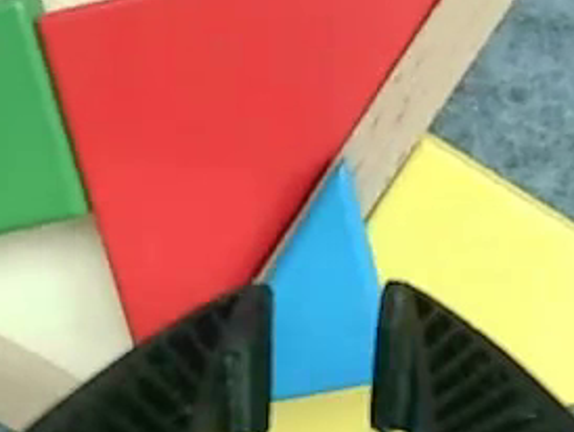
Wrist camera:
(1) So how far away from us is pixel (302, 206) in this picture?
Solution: About 14.7 cm
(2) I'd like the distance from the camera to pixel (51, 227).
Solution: About 15.9 cm
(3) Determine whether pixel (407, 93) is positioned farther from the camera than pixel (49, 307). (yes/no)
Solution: No
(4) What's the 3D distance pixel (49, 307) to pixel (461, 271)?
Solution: About 6.9 cm
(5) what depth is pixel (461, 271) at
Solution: About 14.9 cm
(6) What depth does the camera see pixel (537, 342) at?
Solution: About 15.1 cm
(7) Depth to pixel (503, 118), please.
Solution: About 14.9 cm
